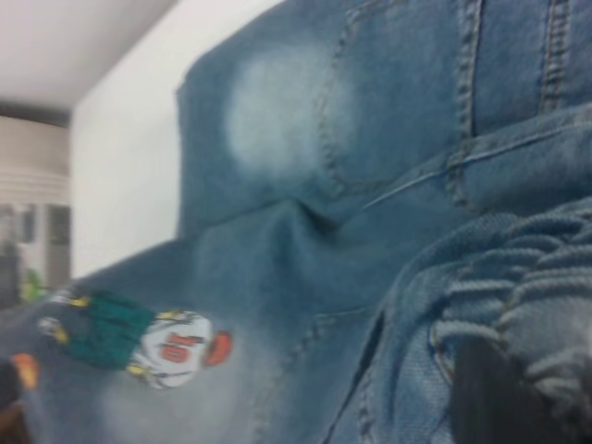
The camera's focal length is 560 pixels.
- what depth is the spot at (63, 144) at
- It's roughly 0.980 meters from the lens.
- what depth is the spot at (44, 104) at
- It's roughly 0.932 meters from the lens.
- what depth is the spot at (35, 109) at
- It's roughly 0.952 meters from the lens.
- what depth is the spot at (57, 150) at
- It's roughly 0.973 meters from the lens.
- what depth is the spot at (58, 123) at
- It's roughly 0.998 meters from the lens.
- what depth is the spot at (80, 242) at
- It's roughly 0.819 meters from the lens.
